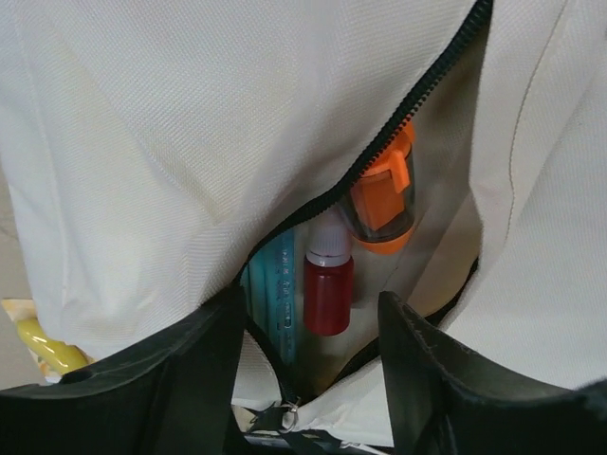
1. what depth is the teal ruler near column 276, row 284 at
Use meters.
0.169 meters
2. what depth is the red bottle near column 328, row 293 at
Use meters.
0.161 meters
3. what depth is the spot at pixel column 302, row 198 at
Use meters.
0.126 meters
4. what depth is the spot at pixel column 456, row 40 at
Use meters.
0.100 meters
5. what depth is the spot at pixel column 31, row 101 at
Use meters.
0.171 meters
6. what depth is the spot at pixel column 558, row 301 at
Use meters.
0.169 meters
